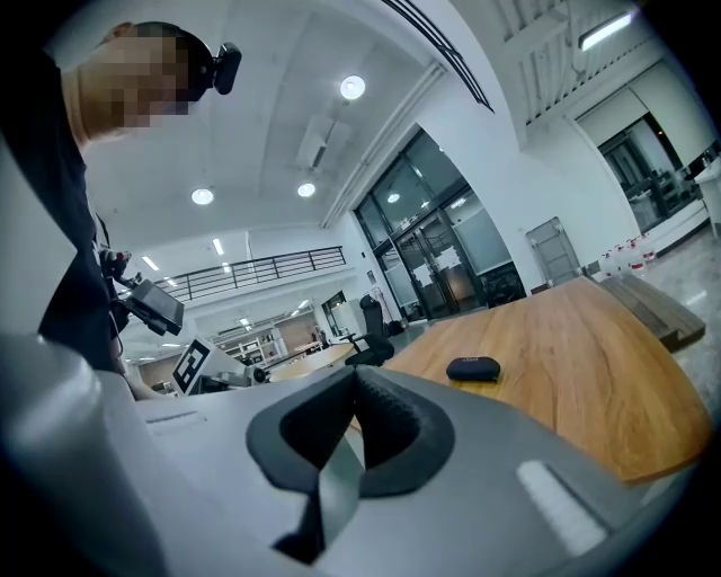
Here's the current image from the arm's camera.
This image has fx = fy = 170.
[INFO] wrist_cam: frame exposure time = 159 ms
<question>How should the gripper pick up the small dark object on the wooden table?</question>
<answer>Grip it gently across its narrower side.</answer>
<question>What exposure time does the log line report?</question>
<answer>The log reports an exposure time of 159 ms.</answer>
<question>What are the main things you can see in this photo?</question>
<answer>A wooden table with a small dark case on it, black gripper fingers, a person wearing a head-mounted device, an office chair, glass doors, a railing and ceiling lights.</answer>
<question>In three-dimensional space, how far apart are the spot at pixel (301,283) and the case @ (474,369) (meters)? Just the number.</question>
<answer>4.62</answer>
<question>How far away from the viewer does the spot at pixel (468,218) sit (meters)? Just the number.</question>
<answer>2.89</answer>
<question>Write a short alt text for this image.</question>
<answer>Fisheye view from a gripper in a bright, high-ceilinged room, with a wooden table ahead and a person standing at the left.</answer>
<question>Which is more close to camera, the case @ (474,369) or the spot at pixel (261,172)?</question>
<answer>case @ (474,369)</answer>
